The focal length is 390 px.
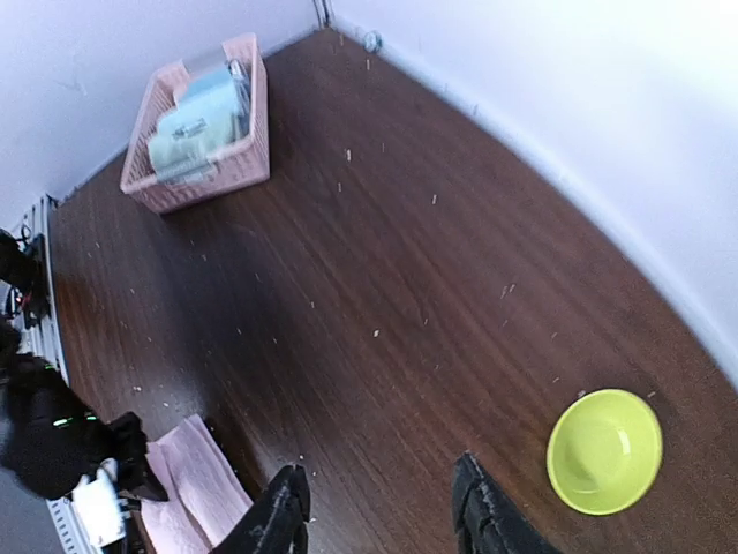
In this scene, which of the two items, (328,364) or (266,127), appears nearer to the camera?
(328,364)

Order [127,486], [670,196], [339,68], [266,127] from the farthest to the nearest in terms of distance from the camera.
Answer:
[339,68] > [266,127] > [670,196] > [127,486]

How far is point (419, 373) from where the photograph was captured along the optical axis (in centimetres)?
39.6

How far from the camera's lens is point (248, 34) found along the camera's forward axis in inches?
27.08

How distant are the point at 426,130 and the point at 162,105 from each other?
456 millimetres

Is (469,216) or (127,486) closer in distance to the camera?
(127,486)

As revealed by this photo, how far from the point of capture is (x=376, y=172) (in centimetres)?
51.9

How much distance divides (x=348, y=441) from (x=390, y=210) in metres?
0.279

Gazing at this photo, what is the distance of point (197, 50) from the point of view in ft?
2.120

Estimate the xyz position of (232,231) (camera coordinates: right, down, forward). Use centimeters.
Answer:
(-19.3, -5.9, 50.5)

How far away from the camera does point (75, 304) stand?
490 mm

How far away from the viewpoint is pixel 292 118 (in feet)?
1.946

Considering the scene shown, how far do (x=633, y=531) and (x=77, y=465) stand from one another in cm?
50.9

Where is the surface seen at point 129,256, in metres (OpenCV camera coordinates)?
(-0.371, -0.027, 0.513)

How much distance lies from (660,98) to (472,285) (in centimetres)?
28.7

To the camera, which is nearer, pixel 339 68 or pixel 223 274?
pixel 223 274

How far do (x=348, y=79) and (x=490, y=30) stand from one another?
287mm

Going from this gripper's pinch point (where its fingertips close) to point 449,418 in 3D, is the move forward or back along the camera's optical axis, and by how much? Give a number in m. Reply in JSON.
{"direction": "forward", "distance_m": 0.280}

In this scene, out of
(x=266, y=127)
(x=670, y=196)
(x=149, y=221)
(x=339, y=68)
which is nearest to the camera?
(x=670, y=196)

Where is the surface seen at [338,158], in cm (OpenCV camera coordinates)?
(-5.2, -16.4, 53.8)

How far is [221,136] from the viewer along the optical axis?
1.647ft

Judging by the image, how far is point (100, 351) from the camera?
0.449 meters

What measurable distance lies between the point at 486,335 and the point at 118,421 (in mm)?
392

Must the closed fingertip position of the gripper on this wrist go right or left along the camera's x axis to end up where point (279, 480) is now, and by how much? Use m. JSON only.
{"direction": "left", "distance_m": 0.024}

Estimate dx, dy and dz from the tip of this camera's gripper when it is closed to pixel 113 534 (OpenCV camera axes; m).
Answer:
(-0.210, 0.153, 0.123)

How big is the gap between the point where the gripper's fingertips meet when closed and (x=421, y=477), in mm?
298

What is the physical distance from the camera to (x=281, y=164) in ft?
1.799
